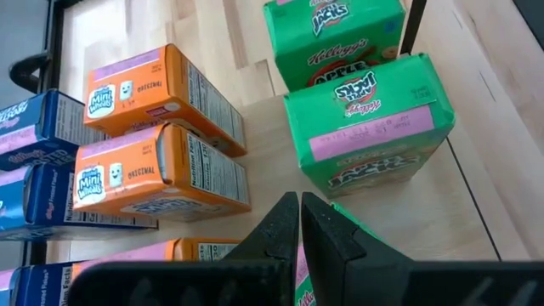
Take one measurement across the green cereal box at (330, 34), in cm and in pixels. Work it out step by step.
True size ~ 7.0 cm
Edges: (273, 48), (404, 17)
Apparent size = sqrt((404 - 273)**2 + (48 - 17)**2) = 135 px
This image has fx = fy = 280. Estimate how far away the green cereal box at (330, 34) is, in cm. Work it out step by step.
Distance = focal length * true size / apparent size = 280 * 7.0 / 135 = 14.5 cm
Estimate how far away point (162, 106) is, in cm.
17.5
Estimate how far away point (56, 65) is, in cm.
46.9
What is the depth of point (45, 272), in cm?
16.9
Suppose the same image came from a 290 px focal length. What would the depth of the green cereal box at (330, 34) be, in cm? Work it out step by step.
Distance = focal length * true size / apparent size = 290 * 7.0 / 135 = 15.0 cm
